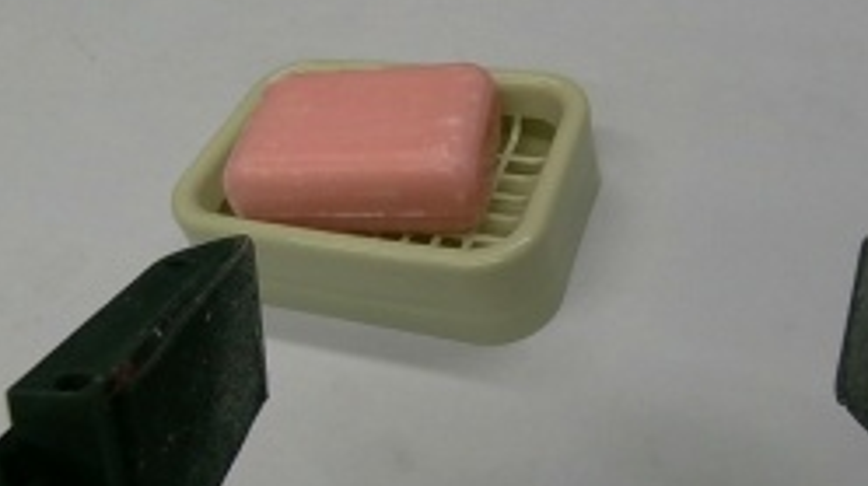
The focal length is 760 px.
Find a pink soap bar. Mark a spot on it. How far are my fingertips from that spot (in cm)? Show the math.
Where the fingertips would meet: pixel (549, 295), depth ≈ 11.2 cm
Pink soap bar: pixel (362, 152), depth ≈ 21.5 cm
Forward = object depth − fingertip depth = 21.5 − 11.2 = 10.3 cm
Right of the fingertips ≈ -4.5 cm
Down from the fingertips ≈ -3.5 cm
Total distance = √(forward² + right² + down²) = √(10.3² + (-4.5)² + (-3.5)²) = 11.8 cm
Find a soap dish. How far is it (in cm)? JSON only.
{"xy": [470, 288], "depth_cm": 20.4}
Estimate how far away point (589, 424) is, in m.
0.198
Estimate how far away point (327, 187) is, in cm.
21.5
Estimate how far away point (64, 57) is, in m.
0.375
